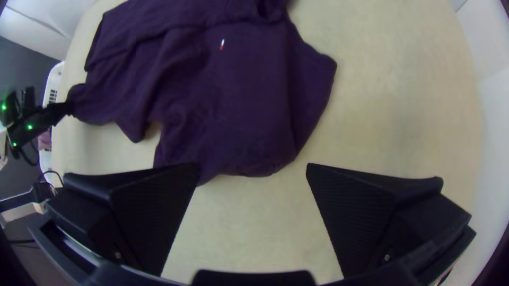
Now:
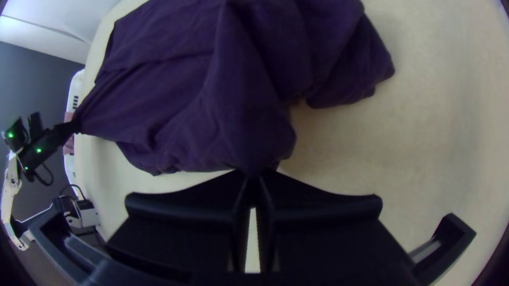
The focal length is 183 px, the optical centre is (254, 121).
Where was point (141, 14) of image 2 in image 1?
[130, 7]
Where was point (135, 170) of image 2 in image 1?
[118, 138]
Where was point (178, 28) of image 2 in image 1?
[166, 18]
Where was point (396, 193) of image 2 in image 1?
[333, 129]
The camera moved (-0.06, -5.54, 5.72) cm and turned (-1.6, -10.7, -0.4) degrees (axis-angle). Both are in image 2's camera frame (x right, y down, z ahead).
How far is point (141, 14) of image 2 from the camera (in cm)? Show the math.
Same point in image 1: (130, 7)
Lens distortion: too large to triangulate
Depth ≈ 25.0 cm
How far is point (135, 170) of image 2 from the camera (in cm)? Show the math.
Same point in image 1: (118, 138)
Lens distortion: too large to triangulate
Depth ≈ 22.6 cm
